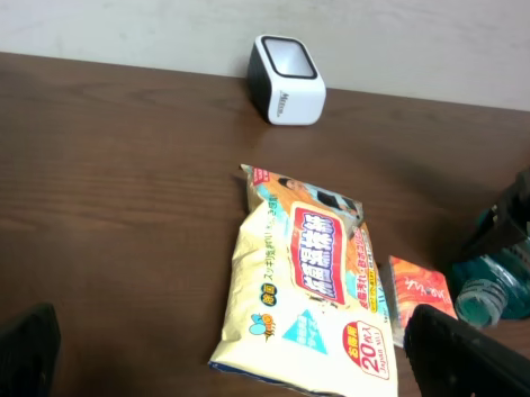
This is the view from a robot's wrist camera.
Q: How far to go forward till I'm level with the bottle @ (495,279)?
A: 17.7 centimeters
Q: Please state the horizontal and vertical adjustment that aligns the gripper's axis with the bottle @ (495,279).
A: Right 22.9 centimeters, down 12.9 centimeters
